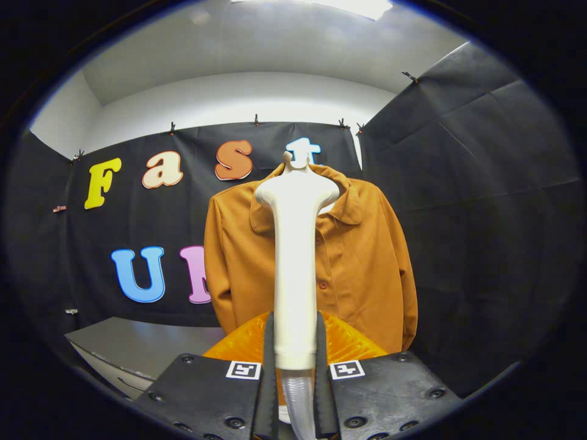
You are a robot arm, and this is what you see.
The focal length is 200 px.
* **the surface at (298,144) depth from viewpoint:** 1.112 m
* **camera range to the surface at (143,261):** 0.743 m
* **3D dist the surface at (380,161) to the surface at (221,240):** 1.018 m
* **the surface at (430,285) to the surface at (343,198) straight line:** 0.623 m
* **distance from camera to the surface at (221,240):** 0.372 m
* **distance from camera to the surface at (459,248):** 0.519 m
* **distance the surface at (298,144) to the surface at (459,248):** 1.022 m
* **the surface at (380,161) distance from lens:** 1.034 m
